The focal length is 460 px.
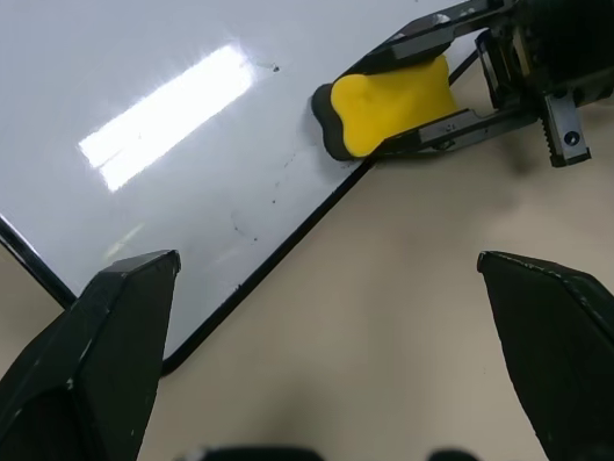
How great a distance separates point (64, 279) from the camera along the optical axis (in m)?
0.148

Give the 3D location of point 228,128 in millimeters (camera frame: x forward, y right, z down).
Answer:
(191, -33, -43)

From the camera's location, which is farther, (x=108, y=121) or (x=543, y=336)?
(x=108, y=121)

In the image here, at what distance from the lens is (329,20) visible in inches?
8.93

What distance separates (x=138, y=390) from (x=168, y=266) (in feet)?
0.101

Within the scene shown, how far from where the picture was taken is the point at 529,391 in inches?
3.34

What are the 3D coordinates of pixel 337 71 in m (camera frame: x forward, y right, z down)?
(0.227, 0.015, -0.079)

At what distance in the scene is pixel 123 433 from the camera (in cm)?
7.0

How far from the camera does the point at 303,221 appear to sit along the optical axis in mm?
209

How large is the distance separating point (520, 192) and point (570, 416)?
0.188 m

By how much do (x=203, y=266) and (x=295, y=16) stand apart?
126mm

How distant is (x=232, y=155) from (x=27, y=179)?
0.077 m

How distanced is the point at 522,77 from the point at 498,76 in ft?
0.045

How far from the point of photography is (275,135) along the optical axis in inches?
8.03

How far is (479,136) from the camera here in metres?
0.207

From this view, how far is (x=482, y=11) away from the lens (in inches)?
7.44

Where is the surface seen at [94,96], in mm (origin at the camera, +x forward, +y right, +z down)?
(162, -77, -48)

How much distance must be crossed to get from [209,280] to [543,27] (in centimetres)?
16.4

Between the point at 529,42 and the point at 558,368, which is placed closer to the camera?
the point at 558,368

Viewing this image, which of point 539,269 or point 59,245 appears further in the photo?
point 59,245

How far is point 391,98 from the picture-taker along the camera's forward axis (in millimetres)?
207
